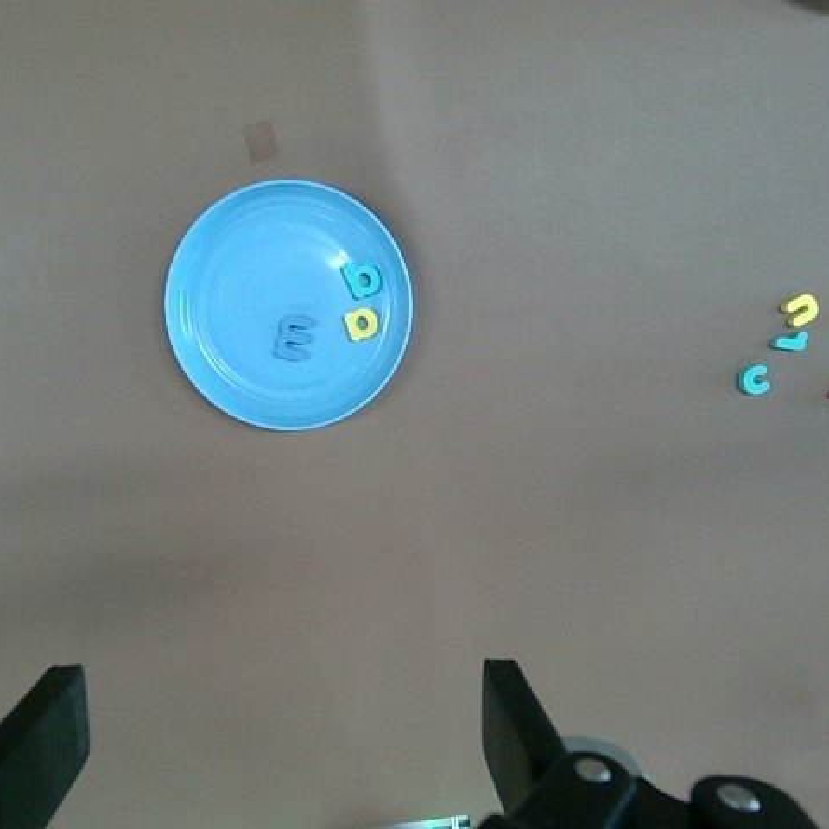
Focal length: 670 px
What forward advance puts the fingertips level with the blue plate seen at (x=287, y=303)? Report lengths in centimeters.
40.1cm.
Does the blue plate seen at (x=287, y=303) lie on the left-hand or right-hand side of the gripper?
Left.
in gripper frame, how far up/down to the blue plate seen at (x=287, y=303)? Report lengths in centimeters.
12.6cm up.
